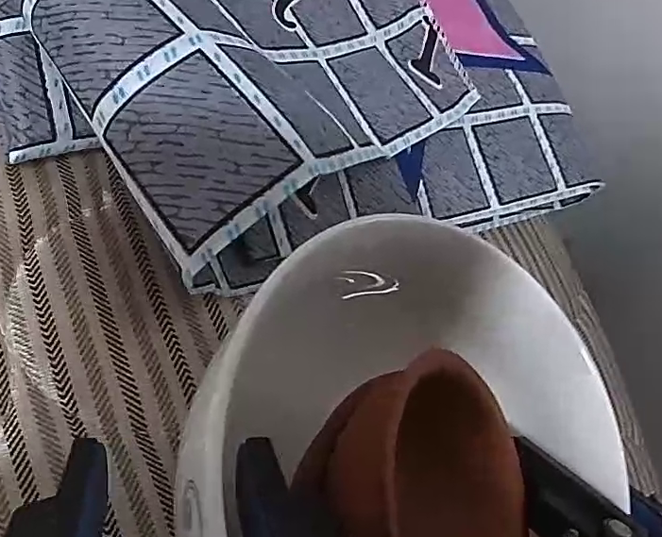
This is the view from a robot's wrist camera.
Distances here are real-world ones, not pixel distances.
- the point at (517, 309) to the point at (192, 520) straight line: 105 mm
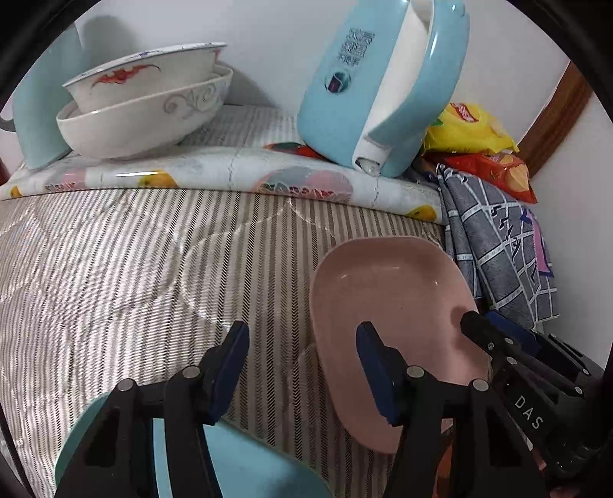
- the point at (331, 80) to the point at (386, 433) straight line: 281 mm
